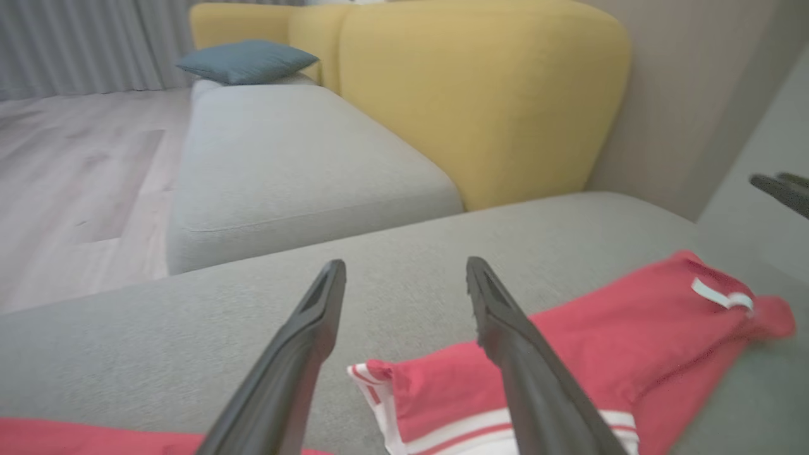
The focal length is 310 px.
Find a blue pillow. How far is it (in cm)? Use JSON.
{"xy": [246, 60], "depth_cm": 131.8}
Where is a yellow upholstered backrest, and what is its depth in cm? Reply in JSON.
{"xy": [480, 95], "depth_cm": 61.4}
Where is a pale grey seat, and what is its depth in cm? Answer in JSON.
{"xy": [284, 157], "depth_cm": 63.0}
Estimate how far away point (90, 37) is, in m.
2.341
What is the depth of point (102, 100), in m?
2.351
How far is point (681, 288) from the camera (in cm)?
30.8
